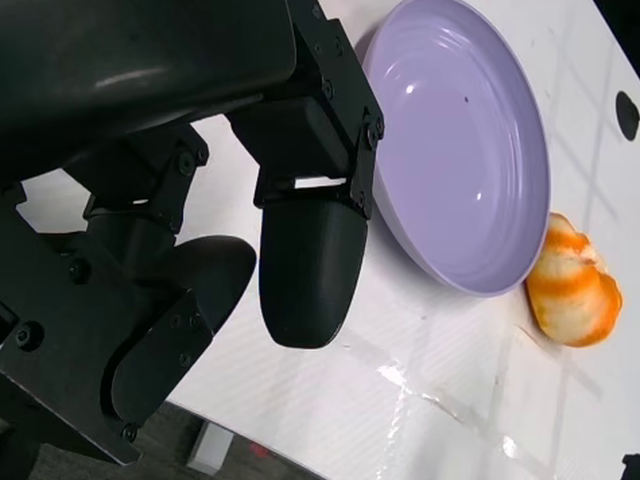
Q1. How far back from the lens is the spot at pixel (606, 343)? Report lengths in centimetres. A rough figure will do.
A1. Depth: 51 centimetres.

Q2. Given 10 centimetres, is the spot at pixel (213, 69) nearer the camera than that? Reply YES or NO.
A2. YES.

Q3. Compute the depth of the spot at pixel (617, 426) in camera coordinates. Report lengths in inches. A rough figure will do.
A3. That's 20 inches.

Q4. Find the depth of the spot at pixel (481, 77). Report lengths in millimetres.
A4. 397 millimetres, roughly.

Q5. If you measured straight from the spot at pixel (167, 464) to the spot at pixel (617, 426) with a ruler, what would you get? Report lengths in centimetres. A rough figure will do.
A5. ~69 centimetres

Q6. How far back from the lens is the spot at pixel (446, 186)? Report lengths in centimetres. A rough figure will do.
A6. Around 36 centimetres.

